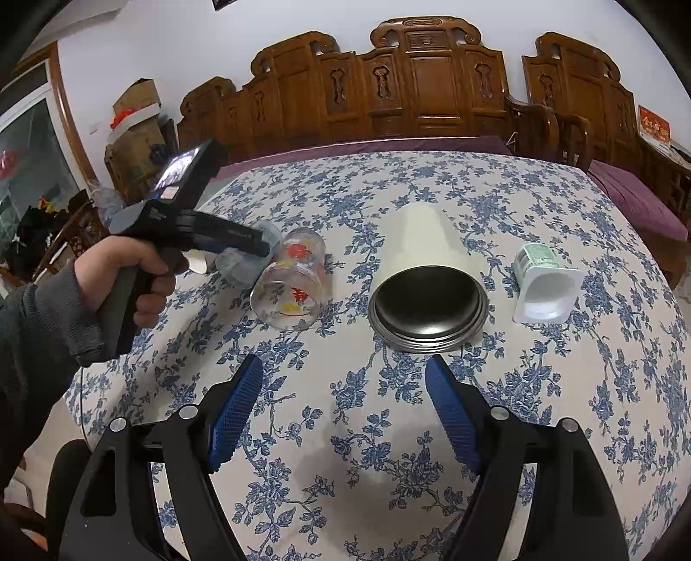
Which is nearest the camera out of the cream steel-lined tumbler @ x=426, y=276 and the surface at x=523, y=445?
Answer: The surface at x=523, y=445
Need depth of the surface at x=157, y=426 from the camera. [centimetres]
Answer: 6.0 cm
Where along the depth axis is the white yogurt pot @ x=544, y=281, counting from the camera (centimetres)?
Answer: 18.2 cm
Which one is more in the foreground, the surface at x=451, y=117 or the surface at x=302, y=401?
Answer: The surface at x=302, y=401
